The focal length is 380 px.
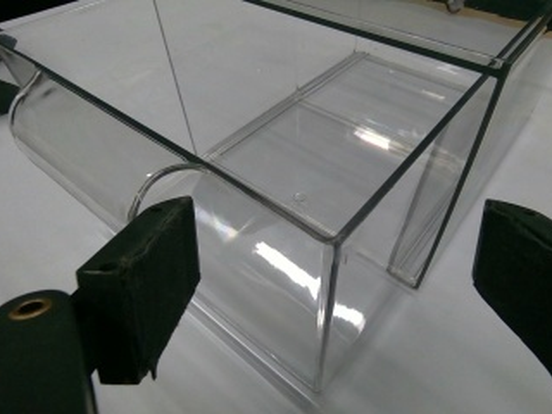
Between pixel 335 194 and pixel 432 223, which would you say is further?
pixel 335 194

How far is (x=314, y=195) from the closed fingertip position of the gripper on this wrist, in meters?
0.108

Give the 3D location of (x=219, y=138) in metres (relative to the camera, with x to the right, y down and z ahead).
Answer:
(-0.035, -0.043, 0.242)

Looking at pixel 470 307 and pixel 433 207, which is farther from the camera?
pixel 470 307

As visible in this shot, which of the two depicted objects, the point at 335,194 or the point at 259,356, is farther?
the point at 335,194

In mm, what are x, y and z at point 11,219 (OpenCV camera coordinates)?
(-148, 7, 221)

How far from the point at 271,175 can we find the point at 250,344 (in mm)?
106

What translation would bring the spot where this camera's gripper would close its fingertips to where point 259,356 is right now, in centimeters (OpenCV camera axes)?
(-2.4, 5.6, 4.6)

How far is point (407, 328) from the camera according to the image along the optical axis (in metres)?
0.161

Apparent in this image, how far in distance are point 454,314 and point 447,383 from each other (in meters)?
0.032

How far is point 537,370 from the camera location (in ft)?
0.477

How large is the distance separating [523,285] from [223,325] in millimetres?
124

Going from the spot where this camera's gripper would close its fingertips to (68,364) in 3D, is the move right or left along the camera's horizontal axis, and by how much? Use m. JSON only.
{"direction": "left", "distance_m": 0.045}

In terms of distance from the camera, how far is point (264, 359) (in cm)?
15.7

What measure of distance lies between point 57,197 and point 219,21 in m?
0.139

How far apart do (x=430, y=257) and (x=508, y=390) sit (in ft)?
0.195

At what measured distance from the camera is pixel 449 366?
0.489ft

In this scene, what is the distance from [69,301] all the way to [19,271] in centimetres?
16.2

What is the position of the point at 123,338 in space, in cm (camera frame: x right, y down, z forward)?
(-2.7, 2.3, 6.7)

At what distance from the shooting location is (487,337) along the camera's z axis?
6.13 inches

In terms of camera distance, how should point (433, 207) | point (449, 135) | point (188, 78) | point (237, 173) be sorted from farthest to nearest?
1. point (237, 173)
2. point (188, 78)
3. point (433, 207)
4. point (449, 135)

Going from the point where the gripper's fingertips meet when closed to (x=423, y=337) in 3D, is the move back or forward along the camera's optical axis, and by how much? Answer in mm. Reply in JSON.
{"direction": "forward", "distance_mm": 47}

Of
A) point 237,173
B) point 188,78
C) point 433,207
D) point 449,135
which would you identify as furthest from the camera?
point 237,173

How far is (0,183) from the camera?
0.794 ft

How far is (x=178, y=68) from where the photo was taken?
0.195 metres

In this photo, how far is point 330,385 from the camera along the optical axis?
5.82 inches

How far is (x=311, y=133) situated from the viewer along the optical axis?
256 millimetres
